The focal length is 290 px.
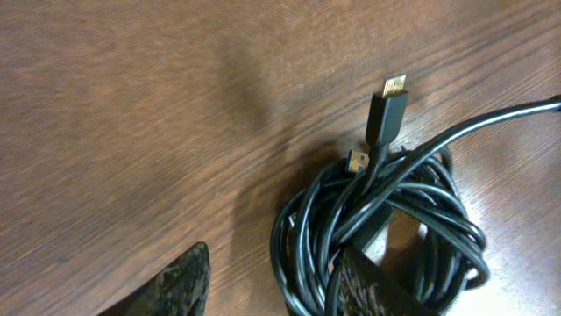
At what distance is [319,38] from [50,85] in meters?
0.136

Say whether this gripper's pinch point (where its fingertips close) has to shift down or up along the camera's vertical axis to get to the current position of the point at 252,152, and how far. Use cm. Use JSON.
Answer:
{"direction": "up", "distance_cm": 3.7}

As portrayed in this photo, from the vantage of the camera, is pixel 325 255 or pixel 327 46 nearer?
pixel 325 255

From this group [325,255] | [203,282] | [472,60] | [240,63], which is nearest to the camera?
[203,282]

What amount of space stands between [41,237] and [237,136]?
101 mm

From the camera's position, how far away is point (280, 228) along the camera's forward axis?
0.461ft

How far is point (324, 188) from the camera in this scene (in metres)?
0.138

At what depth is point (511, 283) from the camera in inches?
7.76

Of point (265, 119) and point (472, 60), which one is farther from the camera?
point (472, 60)

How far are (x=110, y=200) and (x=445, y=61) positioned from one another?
8.30 inches

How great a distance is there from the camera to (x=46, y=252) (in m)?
0.129

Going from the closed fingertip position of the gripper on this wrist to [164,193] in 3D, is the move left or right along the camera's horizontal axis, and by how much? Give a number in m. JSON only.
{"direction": "left", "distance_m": 0.057}

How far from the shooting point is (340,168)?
145 millimetres

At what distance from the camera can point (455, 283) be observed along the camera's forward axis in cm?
15.1

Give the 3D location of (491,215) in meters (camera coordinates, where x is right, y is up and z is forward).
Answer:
(0.143, -0.039, 0.192)

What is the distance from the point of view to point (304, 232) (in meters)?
0.126

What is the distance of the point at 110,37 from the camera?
0.135 metres

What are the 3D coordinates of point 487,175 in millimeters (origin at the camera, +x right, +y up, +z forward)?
(140, -11, 191)

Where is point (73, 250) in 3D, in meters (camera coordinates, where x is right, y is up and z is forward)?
(-0.097, -0.043, 0.132)

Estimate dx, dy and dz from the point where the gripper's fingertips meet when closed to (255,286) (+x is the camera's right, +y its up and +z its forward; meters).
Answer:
(-0.013, -0.035, 0.058)

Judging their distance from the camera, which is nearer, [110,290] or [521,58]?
[110,290]

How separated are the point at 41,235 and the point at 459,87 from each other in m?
0.248

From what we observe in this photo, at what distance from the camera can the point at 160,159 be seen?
0.141 meters

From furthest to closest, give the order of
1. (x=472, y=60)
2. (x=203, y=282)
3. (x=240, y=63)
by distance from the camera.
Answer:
(x=472, y=60) > (x=240, y=63) > (x=203, y=282)

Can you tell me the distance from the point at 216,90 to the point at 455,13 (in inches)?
6.44

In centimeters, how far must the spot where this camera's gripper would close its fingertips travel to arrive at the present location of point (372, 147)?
5.7

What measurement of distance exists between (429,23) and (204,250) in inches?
7.37
